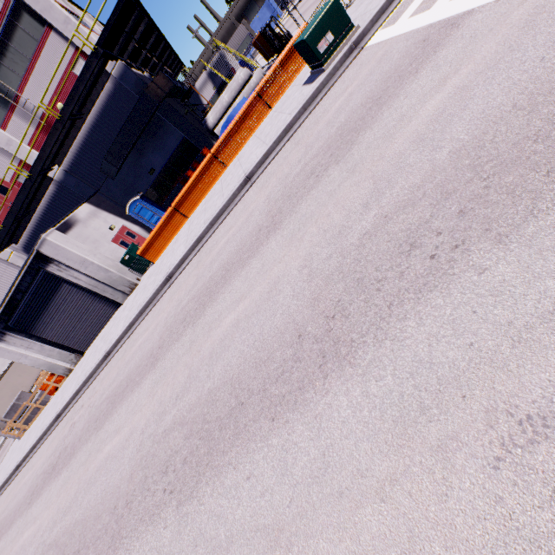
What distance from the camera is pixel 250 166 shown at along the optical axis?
997 centimetres

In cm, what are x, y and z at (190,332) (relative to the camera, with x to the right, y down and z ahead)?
(-214, 135, 682)

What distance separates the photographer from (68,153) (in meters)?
18.7

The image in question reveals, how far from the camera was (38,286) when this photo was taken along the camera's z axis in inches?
600

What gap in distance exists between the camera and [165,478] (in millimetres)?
4414

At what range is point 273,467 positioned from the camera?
9.80ft

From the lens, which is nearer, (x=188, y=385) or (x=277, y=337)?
(x=277, y=337)

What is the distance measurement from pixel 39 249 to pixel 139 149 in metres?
9.67

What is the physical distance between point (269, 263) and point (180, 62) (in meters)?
44.9

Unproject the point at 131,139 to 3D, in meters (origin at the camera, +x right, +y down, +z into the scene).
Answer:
(-9.39, -8.89, 17.83)

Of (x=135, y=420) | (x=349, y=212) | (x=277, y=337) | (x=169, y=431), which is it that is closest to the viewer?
(x=277, y=337)

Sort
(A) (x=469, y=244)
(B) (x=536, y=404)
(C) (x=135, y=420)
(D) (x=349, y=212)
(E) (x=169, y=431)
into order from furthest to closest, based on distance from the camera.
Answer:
(C) (x=135, y=420) > (E) (x=169, y=431) > (D) (x=349, y=212) > (A) (x=469, y=244) > (B) (x=536, y=404)

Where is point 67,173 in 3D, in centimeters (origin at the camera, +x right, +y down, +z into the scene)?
(-1448, -720, 1911)

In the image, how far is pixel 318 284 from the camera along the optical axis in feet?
13.2

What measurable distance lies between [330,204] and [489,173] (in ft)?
7.95

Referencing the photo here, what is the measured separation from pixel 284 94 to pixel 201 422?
13.2 m

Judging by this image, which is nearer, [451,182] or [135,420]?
[451,182]

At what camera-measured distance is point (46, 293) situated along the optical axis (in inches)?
612

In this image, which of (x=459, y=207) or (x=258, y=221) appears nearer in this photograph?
(x=459, y=207)

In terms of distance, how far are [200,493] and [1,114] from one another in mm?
24574

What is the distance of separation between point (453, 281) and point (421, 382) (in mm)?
972

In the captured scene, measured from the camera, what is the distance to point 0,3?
14.7 metres

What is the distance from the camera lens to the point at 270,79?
39.5 feet
